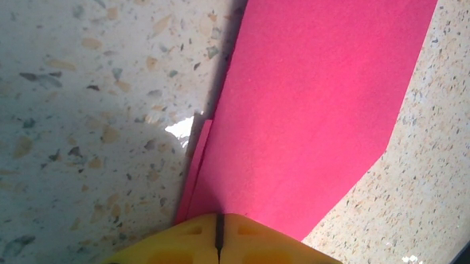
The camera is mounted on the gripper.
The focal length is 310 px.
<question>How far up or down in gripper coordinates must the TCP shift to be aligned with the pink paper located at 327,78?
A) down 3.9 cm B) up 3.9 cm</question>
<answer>B) up 3.9 cm</answer>
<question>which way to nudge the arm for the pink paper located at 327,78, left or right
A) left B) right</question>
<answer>B) right</answer>
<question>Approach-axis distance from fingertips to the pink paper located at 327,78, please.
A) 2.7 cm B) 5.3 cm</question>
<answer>A) 2.7 cm</answer>
